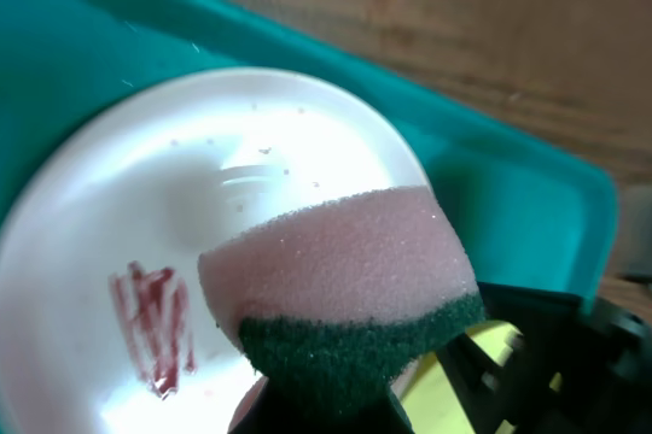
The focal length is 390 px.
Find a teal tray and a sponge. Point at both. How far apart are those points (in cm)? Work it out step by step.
Teal tray: pixel (42, 59), depth ≈ 13.9 cm
Sponge: pixel (339, 287), depth ≈ 6.7 cm
Difference in the image plane ≈ 12.4 cm
Depth difference = 13.9 - 6.7 = 7.2 cm
Distance = √(difference in the image plane² + depth difference²) = √(12.4² + 7.2²) = 14.3 cm
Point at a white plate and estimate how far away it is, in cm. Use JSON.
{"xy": [243, 144], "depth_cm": 17.7}
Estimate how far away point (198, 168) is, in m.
0.169
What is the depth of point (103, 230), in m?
0.150
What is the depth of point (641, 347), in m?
0.161
